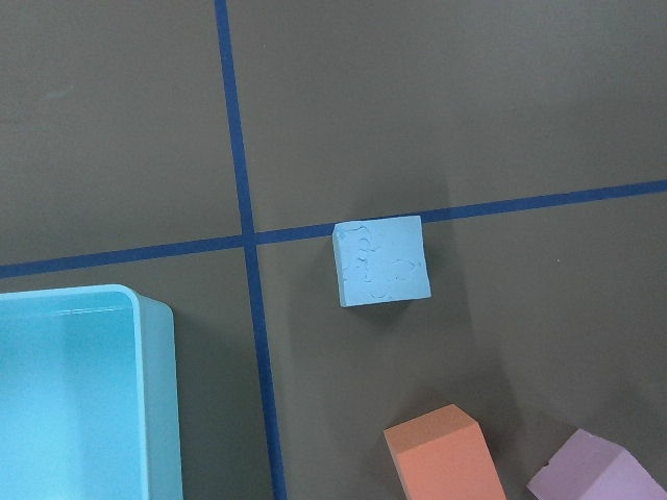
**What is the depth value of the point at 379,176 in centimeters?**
~40.3 cm

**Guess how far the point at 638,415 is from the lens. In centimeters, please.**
~39.0 cm

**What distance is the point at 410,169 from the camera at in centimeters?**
~40.5 cm

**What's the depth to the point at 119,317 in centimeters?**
~37.9 cm

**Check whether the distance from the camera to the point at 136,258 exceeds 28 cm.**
Yes

